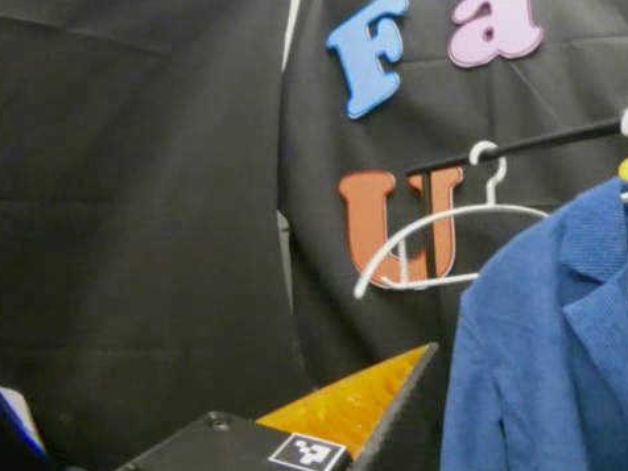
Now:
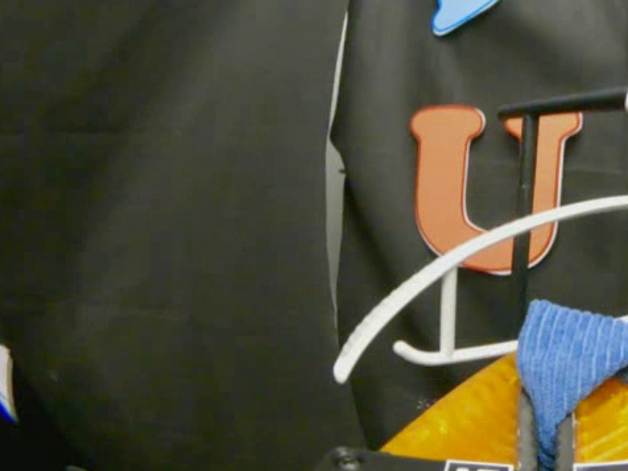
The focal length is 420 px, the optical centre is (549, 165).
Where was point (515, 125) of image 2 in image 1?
[416, 181]
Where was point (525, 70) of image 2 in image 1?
[420, 142]
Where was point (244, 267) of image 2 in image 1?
[226, 304]
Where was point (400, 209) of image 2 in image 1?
[337, 254]
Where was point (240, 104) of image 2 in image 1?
[210, 176]
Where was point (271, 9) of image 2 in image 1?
[224, 99]
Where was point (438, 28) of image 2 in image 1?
[352, 113]
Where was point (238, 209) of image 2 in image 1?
[217, 258]
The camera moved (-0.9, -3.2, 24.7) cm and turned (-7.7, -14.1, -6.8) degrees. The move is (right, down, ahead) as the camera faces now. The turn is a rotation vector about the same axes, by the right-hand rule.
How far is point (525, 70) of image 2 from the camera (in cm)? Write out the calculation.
Same point in image 1: (420, 142)
Lens distortion: too large to triangulate
Depth by eye ≈ 59.4 cm
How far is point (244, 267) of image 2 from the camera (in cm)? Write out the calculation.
Same point in image 1: (226, 304)
Lens distortion: too large to triangulate
Depth by eye ≈ 50.9 cm
